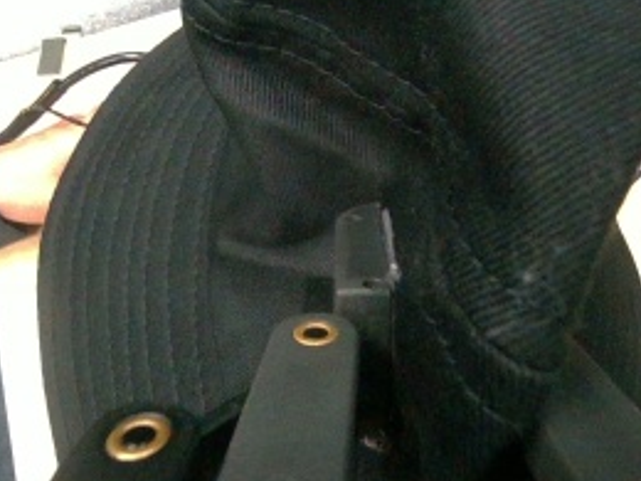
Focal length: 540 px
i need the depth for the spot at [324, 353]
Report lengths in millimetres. I'd say 73 millimetres.
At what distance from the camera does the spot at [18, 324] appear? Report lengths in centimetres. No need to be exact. Around 42 centimetres.
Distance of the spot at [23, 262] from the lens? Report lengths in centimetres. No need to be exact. It's roughly 43 centimetres from the lens.
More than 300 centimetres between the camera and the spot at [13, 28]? No.
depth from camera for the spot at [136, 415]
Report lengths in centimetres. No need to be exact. Its depth is about 6 centimetres.
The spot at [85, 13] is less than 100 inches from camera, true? Yes.
